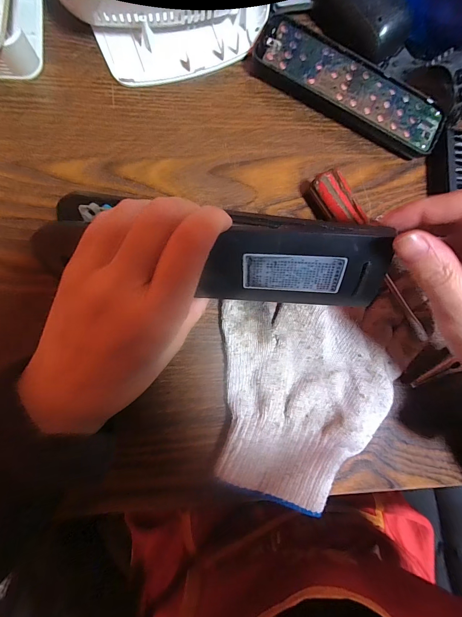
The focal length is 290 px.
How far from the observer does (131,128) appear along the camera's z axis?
0.22 metres

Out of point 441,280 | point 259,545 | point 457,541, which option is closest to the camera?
point 441,280

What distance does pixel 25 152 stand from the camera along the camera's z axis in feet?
0.68

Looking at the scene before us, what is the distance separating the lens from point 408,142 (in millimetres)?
229

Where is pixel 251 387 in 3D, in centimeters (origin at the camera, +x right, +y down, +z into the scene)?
(1.5, 5.6, 20.9)

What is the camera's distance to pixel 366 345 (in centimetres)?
21.3

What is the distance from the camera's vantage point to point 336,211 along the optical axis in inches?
8.34

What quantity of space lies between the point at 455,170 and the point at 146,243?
247mm

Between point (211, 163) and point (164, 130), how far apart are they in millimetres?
42

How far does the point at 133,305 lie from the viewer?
0.12m

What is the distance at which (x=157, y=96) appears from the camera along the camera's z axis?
22.1cm

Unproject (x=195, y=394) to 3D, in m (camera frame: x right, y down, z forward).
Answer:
(-0.026, 0.063, 0.213)

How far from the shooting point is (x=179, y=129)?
221 millimetres

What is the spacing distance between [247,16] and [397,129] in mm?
141

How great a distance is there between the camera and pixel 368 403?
0.20m

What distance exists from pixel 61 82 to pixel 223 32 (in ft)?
0.42

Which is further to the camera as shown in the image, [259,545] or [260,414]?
[259,545]

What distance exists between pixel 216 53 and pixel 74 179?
0.476 feet

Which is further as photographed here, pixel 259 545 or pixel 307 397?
pixel 259 545

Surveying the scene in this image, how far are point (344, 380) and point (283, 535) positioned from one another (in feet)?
0.71

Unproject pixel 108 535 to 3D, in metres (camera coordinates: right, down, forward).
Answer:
(-0.187, 0.345, 0.447)

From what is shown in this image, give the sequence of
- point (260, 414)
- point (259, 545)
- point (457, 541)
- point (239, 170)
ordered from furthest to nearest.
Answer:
point (457, 541) → point (259, 545) → point (239, 170) → point (260, 414)
